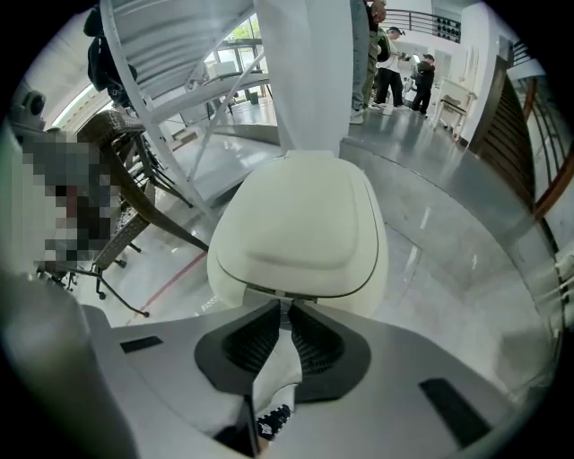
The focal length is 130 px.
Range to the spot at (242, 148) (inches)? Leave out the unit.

35.7

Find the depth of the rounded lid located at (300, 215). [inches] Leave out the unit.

5.8

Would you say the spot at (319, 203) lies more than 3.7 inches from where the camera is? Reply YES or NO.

YES

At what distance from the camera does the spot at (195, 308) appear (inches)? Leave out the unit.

19.3

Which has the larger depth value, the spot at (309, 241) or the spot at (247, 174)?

spot at (247, 174)

